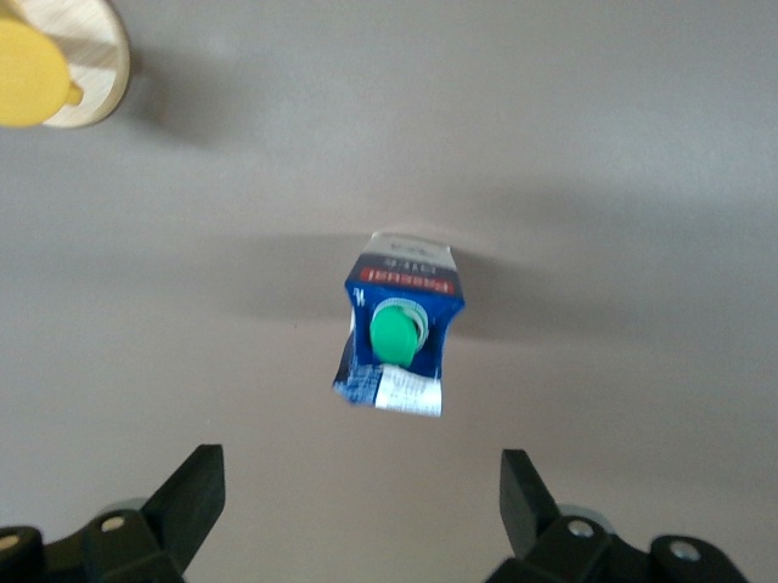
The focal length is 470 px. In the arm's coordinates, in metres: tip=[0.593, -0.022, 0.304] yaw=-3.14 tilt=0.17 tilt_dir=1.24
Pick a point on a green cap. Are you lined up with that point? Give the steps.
Green cap: pixel (394, 337)
Where the gripper would land: (384, 363)
Gap right in the picture ≈ 0.007 m
Gap up in the picture ≈ 0.016 m
Picture right, in the arm's axes = (cos(yaw), sin(yaw)) = (cos(-3.14), sin(-3.14)) = (-1.000, -0.002)
Picture up, in the arm's axes = (-sin(yaw), cos(yaw)) = (0.002, -1.000)
Move = gap right × picture right + gap up × picture up = 0.007 × (-1.000, -0.002) + 0.016 × (0.002, -1.000) = (-0.007, -0.016) m
Target = tip + move = (0.593, -0.022) + (-0.007, -0.016) = (0.586, -0.038) m
Distance to move = √((-0.007)² + (-0.016)²) = 0.017 m
Lined up (within 0.02 m)? 0.017 < 0.02, so yes
